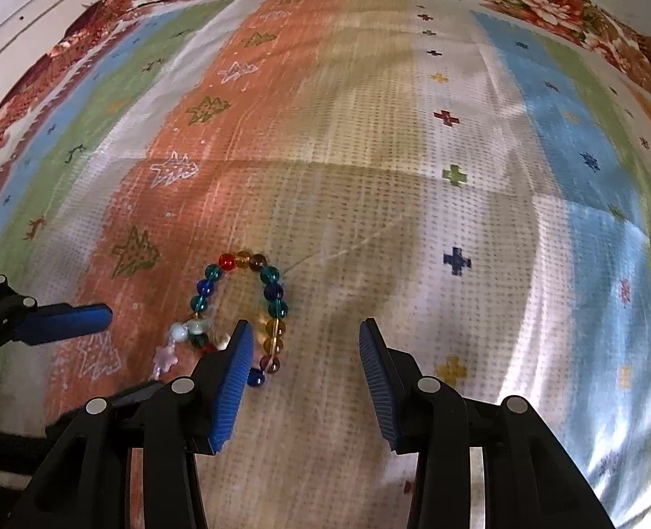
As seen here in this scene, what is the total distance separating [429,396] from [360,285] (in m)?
0.079

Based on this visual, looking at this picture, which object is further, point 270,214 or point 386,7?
point 386,7

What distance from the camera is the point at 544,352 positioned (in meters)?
0.125

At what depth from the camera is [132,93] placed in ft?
0.806

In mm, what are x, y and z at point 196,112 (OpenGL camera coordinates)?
(-108, 129, -216)

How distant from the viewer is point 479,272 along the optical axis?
144 millimetres

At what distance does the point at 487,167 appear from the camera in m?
0.172

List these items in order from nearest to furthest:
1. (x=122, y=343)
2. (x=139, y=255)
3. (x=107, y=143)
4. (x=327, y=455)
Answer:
(x=327, y=455) → (x=122, y=343) → (x=139, y=255) → (x=107, y=143)

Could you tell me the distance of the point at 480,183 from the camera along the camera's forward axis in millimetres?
166

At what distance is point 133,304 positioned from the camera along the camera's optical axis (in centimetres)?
15.1

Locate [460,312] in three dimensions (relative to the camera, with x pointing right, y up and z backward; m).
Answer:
(0.067, -0.024, -0.137)

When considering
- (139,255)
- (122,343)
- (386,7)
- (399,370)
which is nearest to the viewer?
(399,370)

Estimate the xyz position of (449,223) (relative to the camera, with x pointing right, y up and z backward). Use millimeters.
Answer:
(68, 22, -156)

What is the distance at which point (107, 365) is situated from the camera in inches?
5.32

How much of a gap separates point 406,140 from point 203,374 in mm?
178

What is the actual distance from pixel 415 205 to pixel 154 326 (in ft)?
0.528

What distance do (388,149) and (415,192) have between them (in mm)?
37

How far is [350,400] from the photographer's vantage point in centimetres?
12.6

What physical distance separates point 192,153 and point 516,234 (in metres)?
0.223

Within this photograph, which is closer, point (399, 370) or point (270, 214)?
point (399, 370)

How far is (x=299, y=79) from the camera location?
22.2 cm

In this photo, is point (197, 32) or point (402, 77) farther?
point (197, 32)

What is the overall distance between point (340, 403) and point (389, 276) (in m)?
0.065
